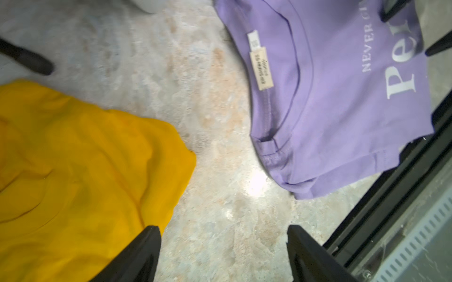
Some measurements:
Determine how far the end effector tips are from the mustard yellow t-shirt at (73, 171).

About 172 millimetres.

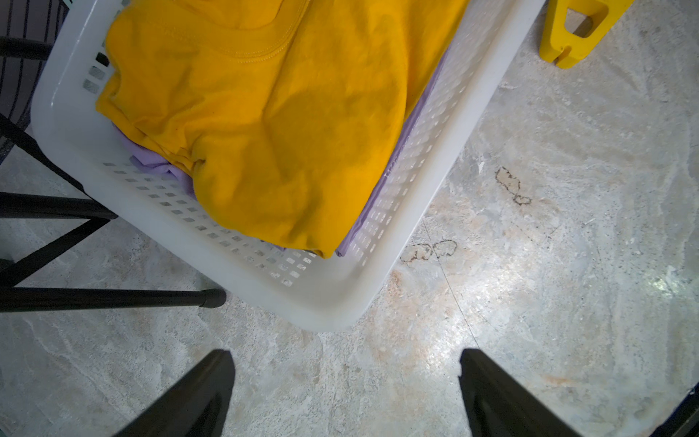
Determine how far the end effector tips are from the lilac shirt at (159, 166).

About 197 millimetres.

